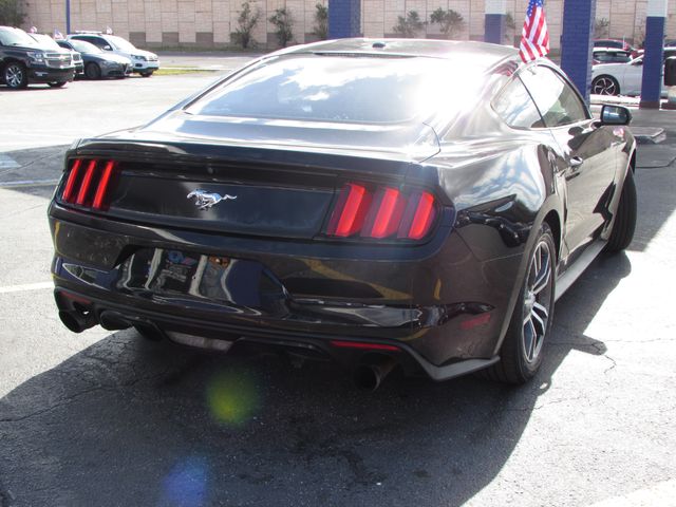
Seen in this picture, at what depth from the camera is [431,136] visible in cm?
365

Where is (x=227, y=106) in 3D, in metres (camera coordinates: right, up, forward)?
(-0.53, 0.71, 4.23)

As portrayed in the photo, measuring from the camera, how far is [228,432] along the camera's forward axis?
356 cm

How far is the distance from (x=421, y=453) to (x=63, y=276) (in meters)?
1.69

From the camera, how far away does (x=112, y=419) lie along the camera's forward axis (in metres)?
3.66

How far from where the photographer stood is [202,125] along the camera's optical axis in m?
3.90

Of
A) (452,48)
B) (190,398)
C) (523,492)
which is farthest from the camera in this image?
(452,48)

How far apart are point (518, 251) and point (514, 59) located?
1491 mm

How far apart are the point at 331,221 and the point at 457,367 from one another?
790 mm

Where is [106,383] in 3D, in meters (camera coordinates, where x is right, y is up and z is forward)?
(-1.07, -0.60, 4.03)

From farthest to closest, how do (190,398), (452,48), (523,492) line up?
1. (452,48)
2. (190,398)
3. (523,492)

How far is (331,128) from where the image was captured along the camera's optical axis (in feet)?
12.2

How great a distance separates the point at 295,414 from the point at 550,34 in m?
60.3

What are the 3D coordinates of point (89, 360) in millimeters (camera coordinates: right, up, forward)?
(-1228, -529, 4316)

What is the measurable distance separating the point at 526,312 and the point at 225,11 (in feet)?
208

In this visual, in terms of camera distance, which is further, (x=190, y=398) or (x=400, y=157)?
(x=190, y=398)

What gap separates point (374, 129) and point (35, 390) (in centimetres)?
192

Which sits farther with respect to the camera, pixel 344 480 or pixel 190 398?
pixel 190 398

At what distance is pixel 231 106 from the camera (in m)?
4.22

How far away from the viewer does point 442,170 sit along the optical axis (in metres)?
3.26

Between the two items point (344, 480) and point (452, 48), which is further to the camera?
point (452, 48)

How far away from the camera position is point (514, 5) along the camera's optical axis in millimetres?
59375

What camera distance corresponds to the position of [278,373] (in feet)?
13.6
